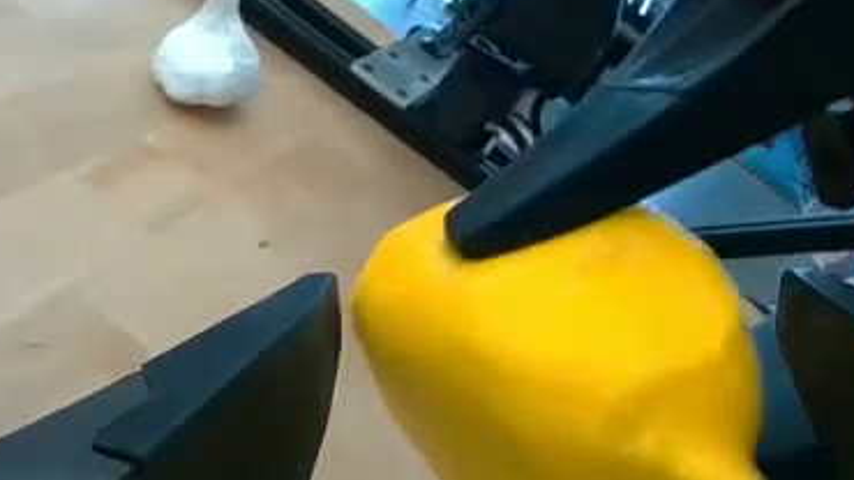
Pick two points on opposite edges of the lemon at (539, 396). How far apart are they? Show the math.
Physical span ≈ 4.7 cm
Edges: (434, 471), (723, 268)
Span in pixels = sqrt((723 - 434)^2 + (471 - 268)^2) = 353 px
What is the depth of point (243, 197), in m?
0.382
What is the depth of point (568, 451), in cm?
8.3
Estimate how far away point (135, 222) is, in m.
0.325
